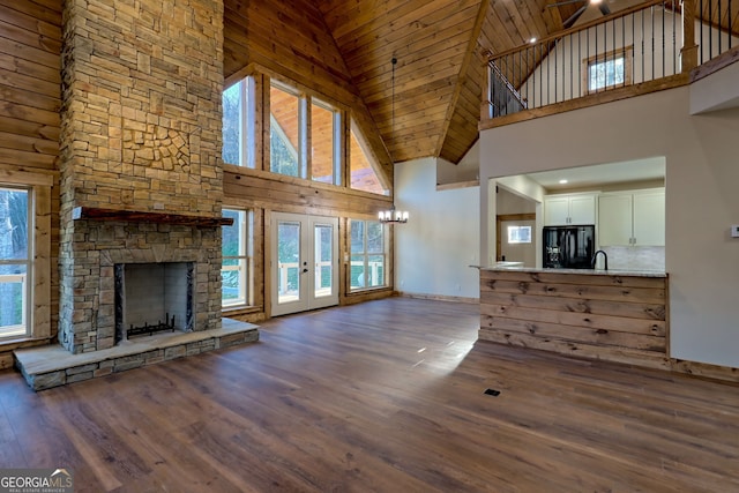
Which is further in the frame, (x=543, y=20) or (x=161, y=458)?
(x=543, y=20)

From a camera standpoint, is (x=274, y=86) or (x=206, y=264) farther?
(x=274, y=86)

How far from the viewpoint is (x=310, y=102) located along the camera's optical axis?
731cm

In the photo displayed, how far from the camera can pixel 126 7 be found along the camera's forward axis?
4121mm

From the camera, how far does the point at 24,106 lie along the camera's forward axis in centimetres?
394

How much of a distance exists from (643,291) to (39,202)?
6.95 m

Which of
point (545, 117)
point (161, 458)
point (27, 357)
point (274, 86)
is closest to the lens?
point (161, 458)

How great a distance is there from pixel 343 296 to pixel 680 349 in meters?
5.74

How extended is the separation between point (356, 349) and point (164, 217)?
9.40 ft

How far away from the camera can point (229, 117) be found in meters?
6.16

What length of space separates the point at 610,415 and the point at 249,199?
5677mm

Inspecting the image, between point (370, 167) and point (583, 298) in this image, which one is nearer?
point (583, 298)

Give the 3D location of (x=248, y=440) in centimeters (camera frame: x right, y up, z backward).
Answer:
(-84, -136, -245)

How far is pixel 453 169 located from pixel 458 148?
1.87 ft

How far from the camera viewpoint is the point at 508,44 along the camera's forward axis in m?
7.57

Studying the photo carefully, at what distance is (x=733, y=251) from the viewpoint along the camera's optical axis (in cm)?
351

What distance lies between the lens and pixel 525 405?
295cm

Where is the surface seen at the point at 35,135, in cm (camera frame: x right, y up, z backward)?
(-383, 127, -401)

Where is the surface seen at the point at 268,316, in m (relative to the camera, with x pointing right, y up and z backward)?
(-1.85, -1.29, -6.42)

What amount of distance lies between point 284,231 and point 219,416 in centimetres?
436

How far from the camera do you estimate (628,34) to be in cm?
750

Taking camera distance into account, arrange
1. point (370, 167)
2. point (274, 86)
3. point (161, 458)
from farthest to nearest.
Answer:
point (370, 167) > point (274, 86) > point (161, 458)

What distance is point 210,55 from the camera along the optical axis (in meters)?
4.91
